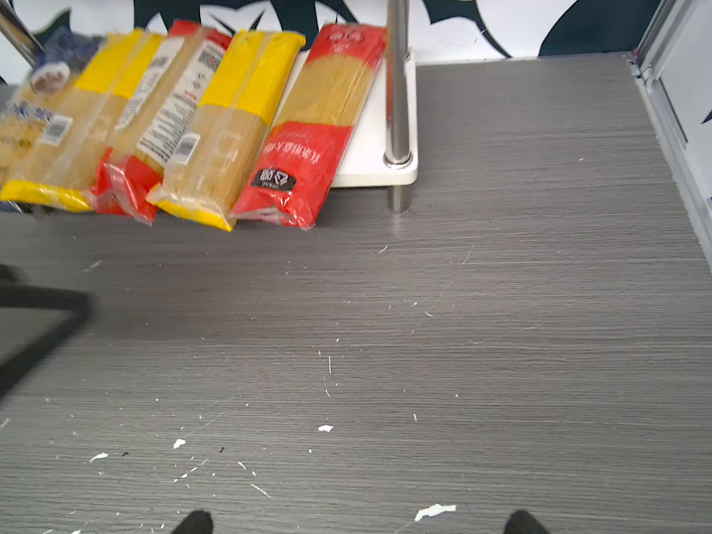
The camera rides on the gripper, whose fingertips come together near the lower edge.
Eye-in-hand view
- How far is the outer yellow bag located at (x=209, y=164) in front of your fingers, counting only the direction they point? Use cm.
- Roughly 32 centimetres.
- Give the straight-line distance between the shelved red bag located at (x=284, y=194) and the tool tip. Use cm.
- About 29 centimetres.
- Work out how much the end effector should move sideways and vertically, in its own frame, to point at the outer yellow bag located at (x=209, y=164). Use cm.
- To line the gripper up with the outer yellow bag located at (x=209, y=164) in its own frame, it should move 14 centimetres left and 4 centimetres up.
